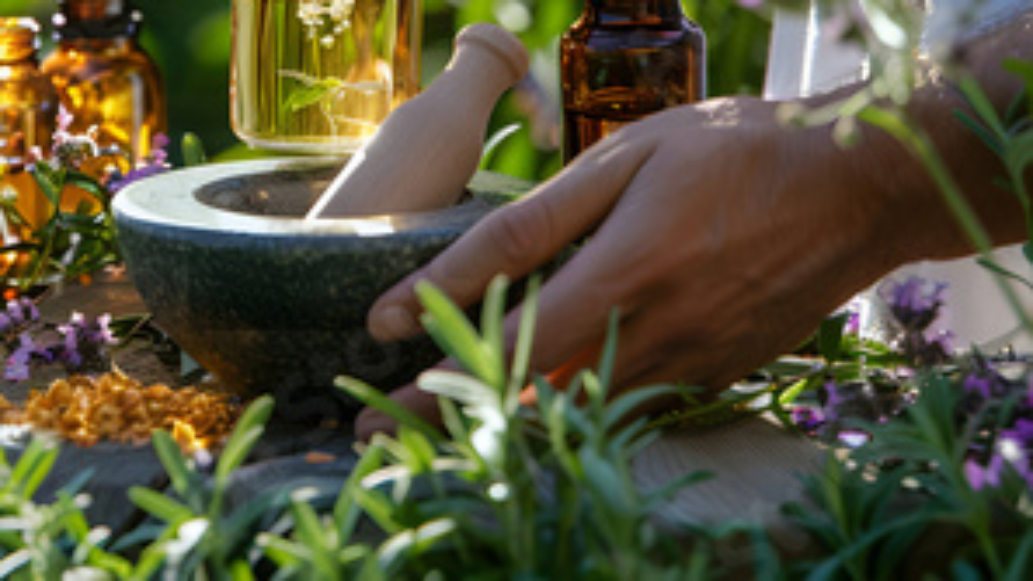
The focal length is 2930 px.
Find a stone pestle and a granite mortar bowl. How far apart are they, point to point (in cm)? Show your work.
Stone pestle: at (429, 133), depth ≈ 98.5 cm
Granite mortar bowl: at (283, 276), depth ≈ 92.9 cm
Gap across the image ≈ 6.7 cm
Depth gap = 98.5 − 92.9 = 5.6 cm
Total distance = √(gap across the image² + depth gap²) = √(6.7² + 5.6²) = 8.7 cm
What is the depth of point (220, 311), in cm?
94.2
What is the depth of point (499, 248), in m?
0.891
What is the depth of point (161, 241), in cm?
95.0
